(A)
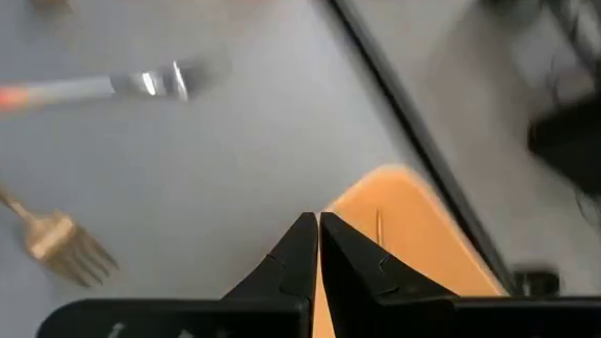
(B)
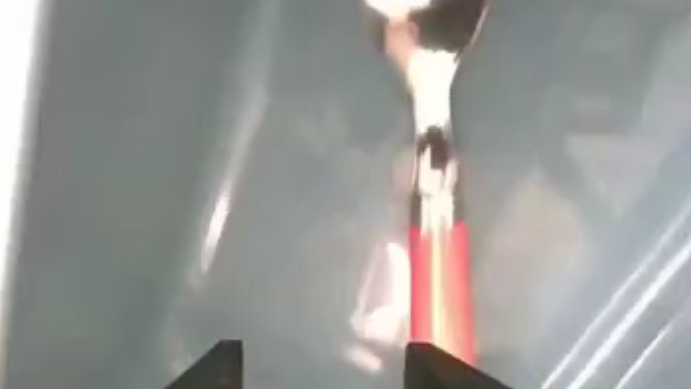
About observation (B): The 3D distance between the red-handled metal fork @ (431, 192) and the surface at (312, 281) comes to 4.2 centimetres.
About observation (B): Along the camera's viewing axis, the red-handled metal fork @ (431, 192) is 16.6 centimetres out.
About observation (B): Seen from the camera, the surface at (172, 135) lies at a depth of 16.9 centimetres.
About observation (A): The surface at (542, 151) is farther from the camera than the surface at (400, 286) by 190.6 centimetres.
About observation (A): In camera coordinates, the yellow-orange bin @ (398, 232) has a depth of 27.4 centimetres.
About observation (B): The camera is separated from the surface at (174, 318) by 19.2 centimetres.
